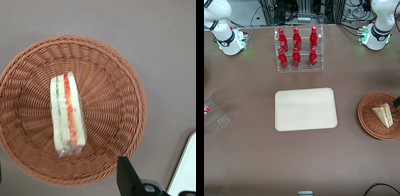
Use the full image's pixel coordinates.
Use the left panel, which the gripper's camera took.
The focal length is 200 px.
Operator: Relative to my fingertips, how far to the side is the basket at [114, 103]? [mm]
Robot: right by 97 mm
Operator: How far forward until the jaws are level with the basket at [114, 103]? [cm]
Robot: about 25.3 cm
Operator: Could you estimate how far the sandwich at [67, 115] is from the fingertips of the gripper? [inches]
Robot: about 6.6 in
